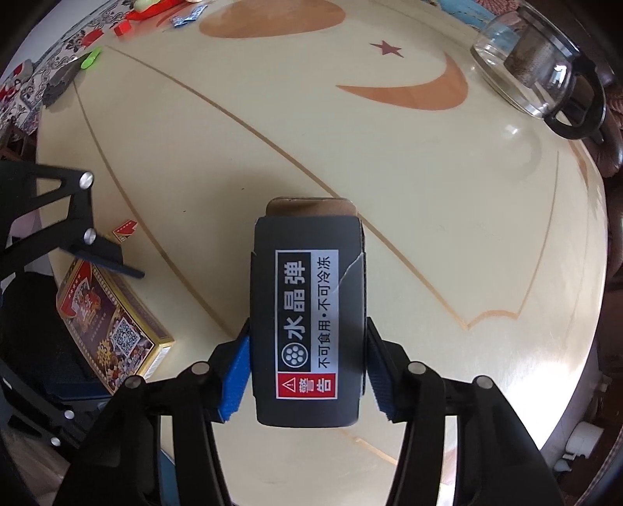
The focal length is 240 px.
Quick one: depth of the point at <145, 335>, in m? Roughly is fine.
Around 0.10 m.
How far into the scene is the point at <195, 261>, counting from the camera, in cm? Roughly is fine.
It's 13 cm away.
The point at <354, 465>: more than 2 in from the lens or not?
Yes.
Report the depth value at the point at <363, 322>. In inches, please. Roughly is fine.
4 in, roughly.
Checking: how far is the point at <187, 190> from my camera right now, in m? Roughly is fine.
Around 0.13 m.
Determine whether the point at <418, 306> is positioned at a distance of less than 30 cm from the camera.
Yes.
